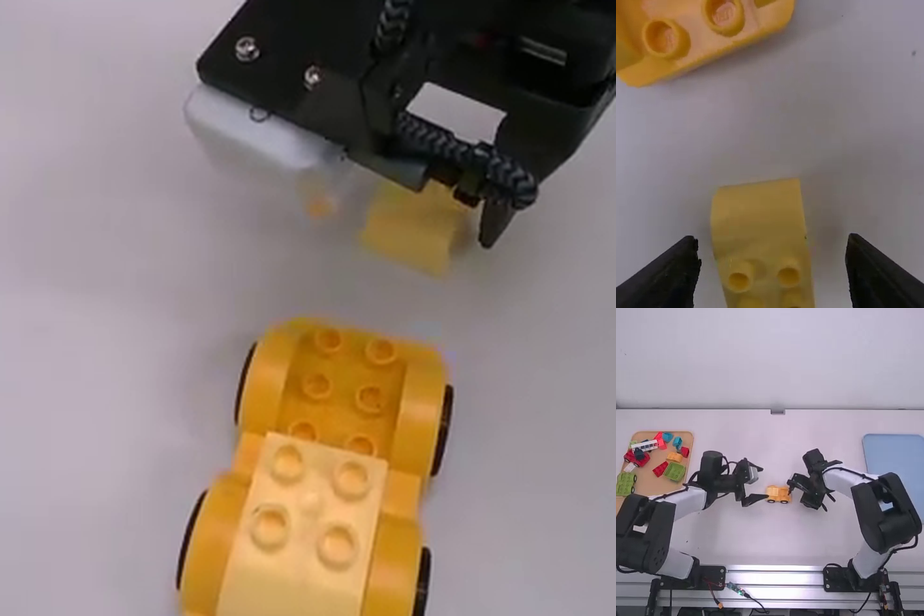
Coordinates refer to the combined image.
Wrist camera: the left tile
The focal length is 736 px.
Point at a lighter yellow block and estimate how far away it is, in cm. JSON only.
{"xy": [303, 549], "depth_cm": 16.9}
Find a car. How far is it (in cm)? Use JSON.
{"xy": [364, 394], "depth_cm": 21.4}
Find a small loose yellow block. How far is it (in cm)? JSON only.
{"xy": [412, 230], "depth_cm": 26.1}
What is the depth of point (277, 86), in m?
0.17
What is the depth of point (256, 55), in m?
0.17
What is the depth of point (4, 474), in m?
0.22
